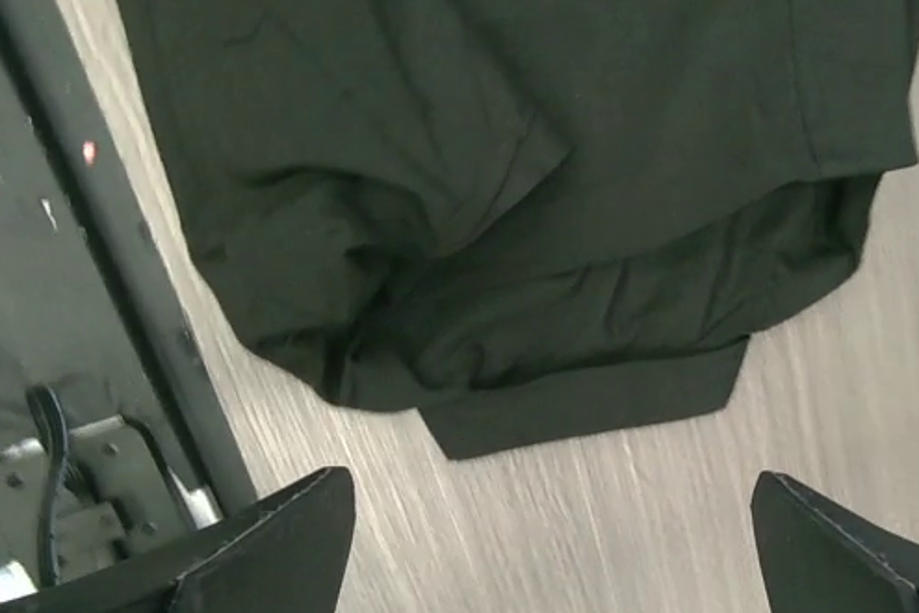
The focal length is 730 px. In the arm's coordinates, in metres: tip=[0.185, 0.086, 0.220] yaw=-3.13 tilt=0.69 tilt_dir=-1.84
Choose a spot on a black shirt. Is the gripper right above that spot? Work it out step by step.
Black shirt: pixel (505, 195)
Spot straight below the gripper: (463, 349)
Error right in the image ~ 0.017 m
Error up in the image ~ 0.068 m
Image right, in the arm's axes = (cos(yaw), sin(yaw)) = (cos(-3.13), sin(-3.13)) = (-1.000, -0.012)
Image up, in the arm's axes = (-sin(yaw), cos(yaw)) = (0.012, -1.000)
Move = error right * image right + error up * image up = 0.017 * (-1.000, -0.012) + 0.068 * (0.012, -1.000) = (-0.016, -0.068) m
Goal = tip + move = (0.185, 0.086) + (-0.016, -0.068) = (0.169, 0.018) m
Length of the move = sqrt((-0.016)**2 + (-0.068)**2) = 0.070 m
Lined up (within 0.02 m)? 0.070 >= 0.02, so no
